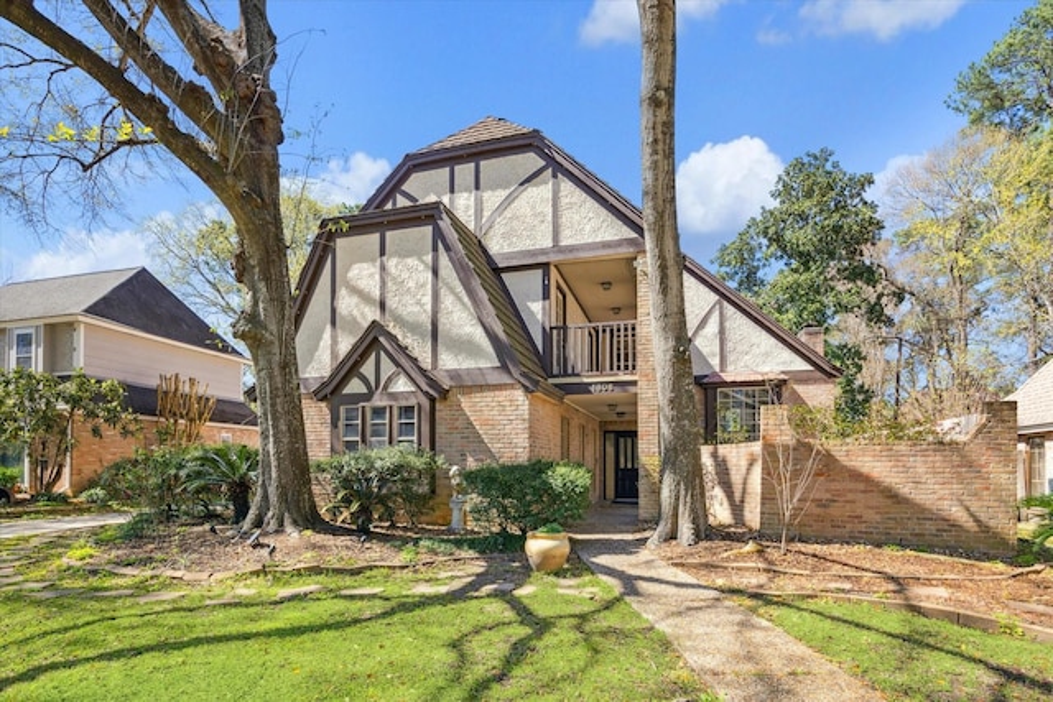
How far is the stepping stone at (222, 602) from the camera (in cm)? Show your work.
Edge pixels: (204, 603), (241, 601)
Physical span ≈ 36.4 cm
Span in pixels = √((241 − 204)² + (603 − 601)²) = 37 px
Focal length ≈ 590 px
Distance from the camera = focal length × physical span / span in pixels = 590 × 36.4 / 37 = 580.4 cm
